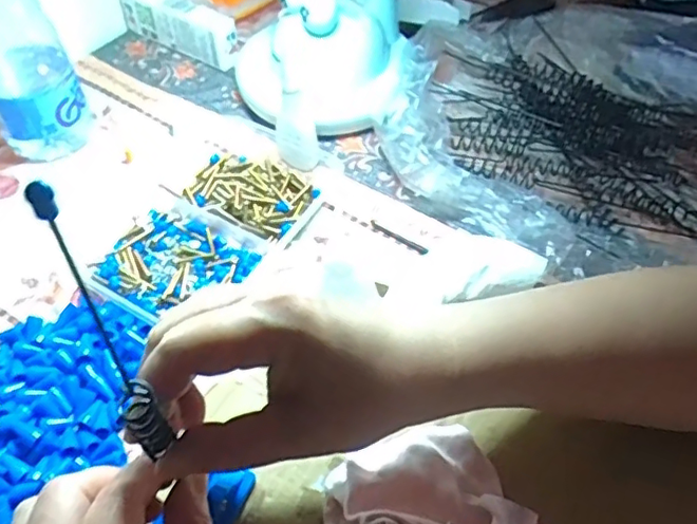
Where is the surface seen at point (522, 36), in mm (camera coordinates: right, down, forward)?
(156, -202, 553)

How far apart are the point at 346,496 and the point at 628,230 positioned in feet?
0.86

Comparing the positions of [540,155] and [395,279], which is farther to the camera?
[540,155]

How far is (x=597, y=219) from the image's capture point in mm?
421

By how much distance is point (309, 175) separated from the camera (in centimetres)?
45.5

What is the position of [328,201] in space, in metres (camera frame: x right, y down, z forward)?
(-0.014, -0.043, 0.439)

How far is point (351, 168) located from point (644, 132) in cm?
21.9

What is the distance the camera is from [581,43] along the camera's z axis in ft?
1.73

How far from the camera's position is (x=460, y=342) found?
0.835 ft

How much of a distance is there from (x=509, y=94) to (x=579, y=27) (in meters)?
0.10

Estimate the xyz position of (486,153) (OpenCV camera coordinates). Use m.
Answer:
(0.104, -0.081, 0.463)

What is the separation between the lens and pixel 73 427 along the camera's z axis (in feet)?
1.07

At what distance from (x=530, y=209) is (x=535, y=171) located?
0.06m

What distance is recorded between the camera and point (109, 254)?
39.0 cm

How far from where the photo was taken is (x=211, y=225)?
40.5 centimetres

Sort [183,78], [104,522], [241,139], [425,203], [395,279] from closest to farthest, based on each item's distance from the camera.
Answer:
[104,522] < [395,279] < [425,203] < [241,139] < [183,78]

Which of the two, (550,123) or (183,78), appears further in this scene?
(183,78)

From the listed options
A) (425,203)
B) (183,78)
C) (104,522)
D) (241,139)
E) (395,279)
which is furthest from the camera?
(183,78)

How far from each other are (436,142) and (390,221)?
0.222 feet

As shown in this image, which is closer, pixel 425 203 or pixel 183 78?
pixel 425 203

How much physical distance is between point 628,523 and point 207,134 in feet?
1.26

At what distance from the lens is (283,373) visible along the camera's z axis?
22.1cm

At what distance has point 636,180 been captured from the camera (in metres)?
0.44
